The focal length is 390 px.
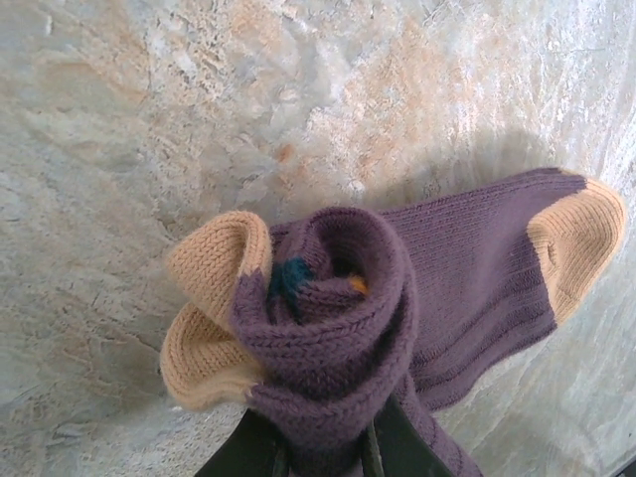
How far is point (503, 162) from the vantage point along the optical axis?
15.0 cm

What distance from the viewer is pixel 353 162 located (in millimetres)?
111

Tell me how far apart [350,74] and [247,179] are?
4.0 cm

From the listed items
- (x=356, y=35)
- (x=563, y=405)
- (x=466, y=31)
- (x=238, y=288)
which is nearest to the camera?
(x=238, y=288)

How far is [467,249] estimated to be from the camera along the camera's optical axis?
0.415 feet

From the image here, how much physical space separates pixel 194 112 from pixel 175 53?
1.2cm

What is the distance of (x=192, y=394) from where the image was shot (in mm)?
78

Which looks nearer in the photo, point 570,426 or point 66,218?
point 66,218

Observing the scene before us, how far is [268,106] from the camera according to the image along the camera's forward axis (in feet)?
0.308

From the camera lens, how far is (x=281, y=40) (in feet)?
0.301

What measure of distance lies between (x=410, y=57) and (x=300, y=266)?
0.243ft

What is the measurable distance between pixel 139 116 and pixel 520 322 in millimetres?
154

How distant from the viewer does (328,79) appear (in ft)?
0.331

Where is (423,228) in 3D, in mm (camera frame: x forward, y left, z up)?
(115, -32, 4)

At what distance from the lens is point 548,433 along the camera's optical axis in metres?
0.238

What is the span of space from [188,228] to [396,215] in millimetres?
56

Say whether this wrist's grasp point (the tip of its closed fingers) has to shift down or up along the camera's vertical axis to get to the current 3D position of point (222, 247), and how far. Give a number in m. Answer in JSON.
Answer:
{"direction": "up", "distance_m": 0.031}

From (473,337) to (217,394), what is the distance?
106 mm

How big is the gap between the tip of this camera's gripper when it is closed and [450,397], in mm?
73

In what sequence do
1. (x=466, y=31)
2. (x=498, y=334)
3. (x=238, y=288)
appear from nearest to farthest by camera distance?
(x=238, y=288), (x=466, y=31), (x=498, y=334)

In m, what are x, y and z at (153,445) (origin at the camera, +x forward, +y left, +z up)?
(0.097, 0.041, -0.051)

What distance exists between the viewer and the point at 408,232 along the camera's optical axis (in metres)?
0.112

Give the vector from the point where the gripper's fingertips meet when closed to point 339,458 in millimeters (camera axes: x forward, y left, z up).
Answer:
(-25, -3, -7)

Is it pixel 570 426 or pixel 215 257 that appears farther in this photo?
pixel 570 426

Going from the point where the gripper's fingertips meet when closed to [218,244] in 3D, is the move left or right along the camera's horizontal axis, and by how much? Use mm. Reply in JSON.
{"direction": "left", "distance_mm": 21}

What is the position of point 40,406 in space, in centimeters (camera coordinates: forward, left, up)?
(8.1, 5.8, -3.5)

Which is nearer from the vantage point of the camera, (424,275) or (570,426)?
(424,275)
